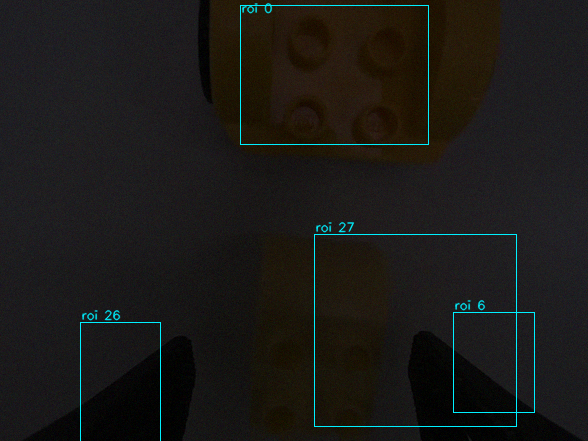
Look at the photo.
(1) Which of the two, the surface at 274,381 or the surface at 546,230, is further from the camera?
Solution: It's the surface at 546,230.
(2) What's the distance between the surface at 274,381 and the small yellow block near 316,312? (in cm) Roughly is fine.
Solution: My estimate is 2cm.
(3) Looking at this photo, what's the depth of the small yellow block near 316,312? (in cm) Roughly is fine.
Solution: It's about 8cm away.
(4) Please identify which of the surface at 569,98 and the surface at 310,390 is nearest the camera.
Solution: Closer: the surface at 310,390
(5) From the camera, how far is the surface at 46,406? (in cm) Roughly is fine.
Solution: I'd say 10cm.
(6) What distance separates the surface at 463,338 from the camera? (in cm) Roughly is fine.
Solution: Depth: 11cm.
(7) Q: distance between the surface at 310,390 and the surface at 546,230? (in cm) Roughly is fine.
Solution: Approximately 9cm.
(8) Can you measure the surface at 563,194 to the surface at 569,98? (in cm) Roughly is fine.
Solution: About 3cm.
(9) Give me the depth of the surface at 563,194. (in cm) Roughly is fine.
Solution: Its depth is about 11cm.
